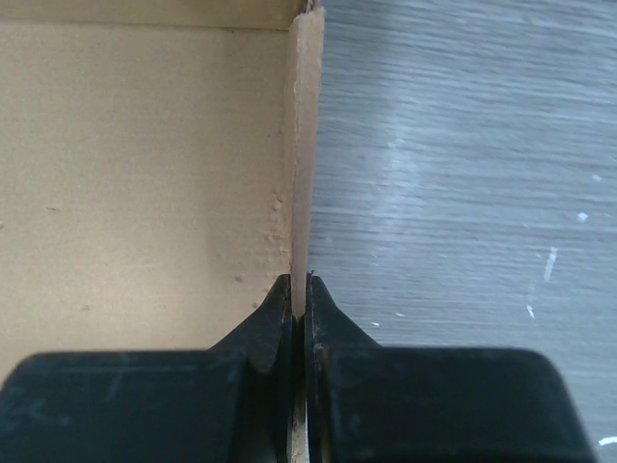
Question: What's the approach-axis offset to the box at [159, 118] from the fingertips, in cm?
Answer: 3.8

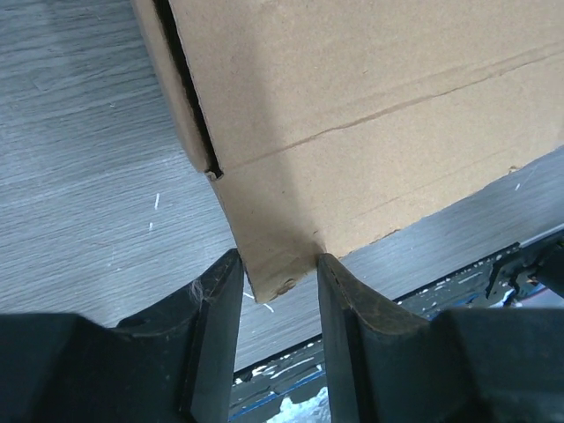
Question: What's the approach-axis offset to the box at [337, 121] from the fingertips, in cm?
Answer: 2.2

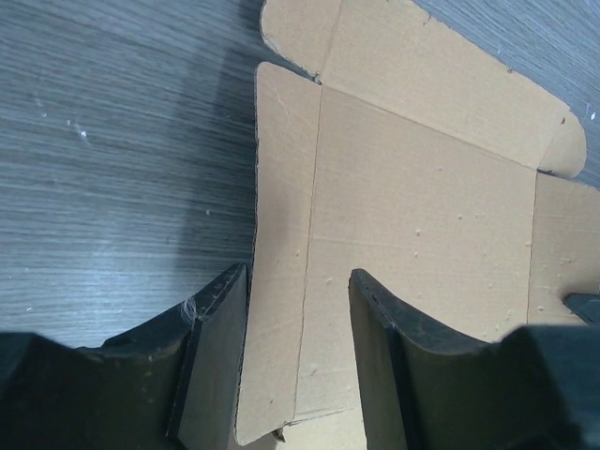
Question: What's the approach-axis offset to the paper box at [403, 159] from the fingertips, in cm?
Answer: 10.3

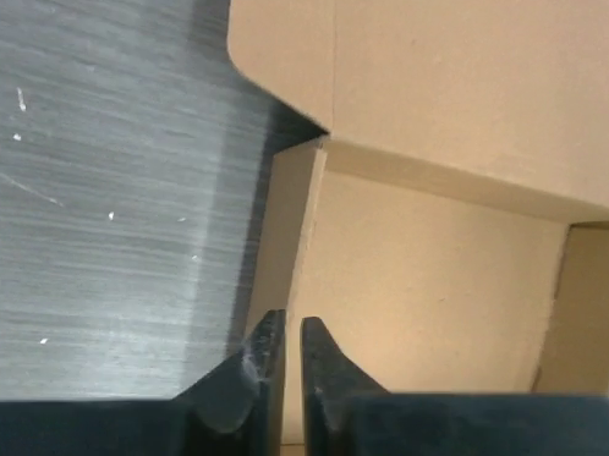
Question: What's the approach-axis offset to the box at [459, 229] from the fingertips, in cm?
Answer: 15.3

